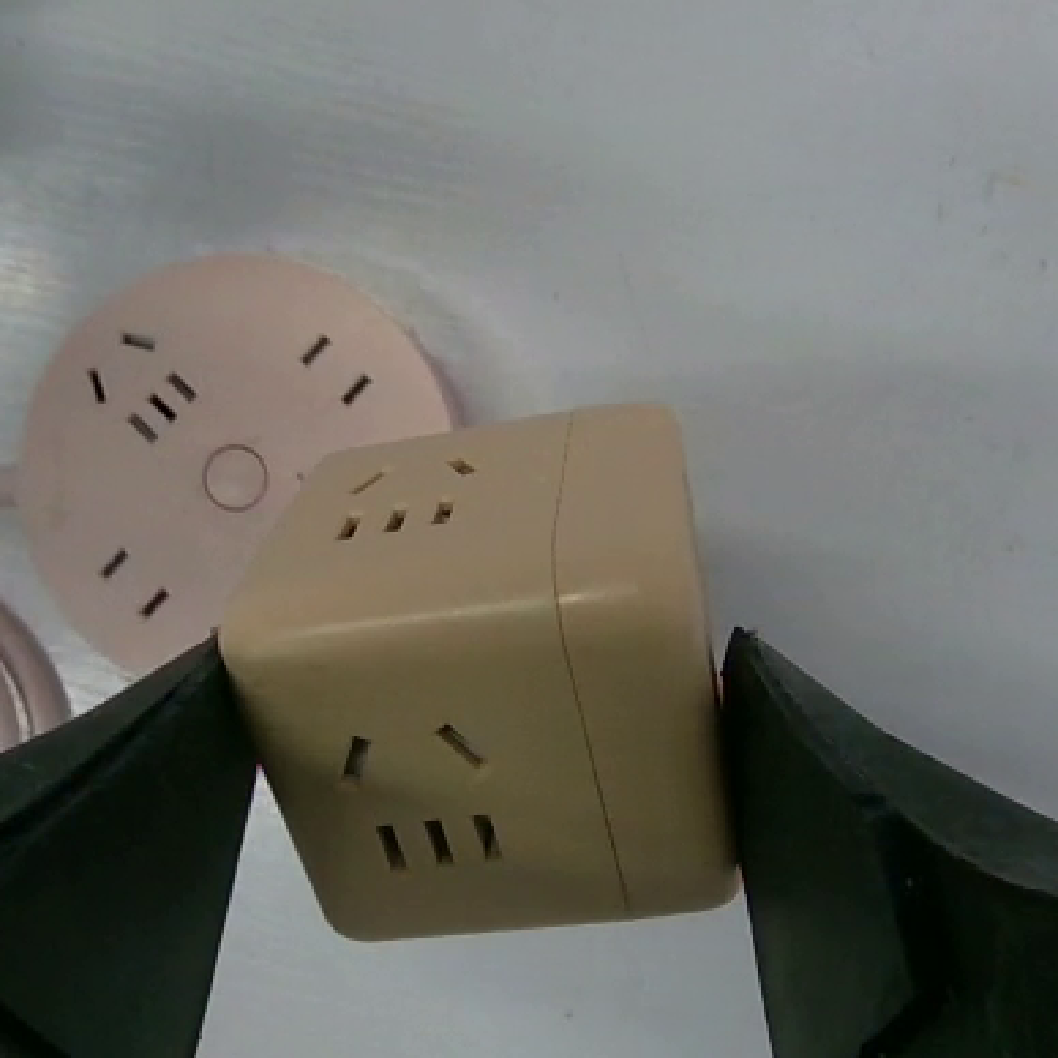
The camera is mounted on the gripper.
Which way, leftward or rightward in the camera's view, must the round pink power strip be slid to knock into the beige cube socket adapter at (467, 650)? rightward
Scanning sideways across the image, starting from which edge, right or left, would the round pink power strip turn up sooner? left
Suppose a lens blur is added that grows stronger with distance from the camera. Which of the beige cube socket adapter or the round pink power strip would be less blurred? the beige cube socket adapter
Which direction should the round pink power strip be pushed, toward the camera or away from the camera, so it ends up the same distance from the lens as the beige cube socket adapter? toward the camera
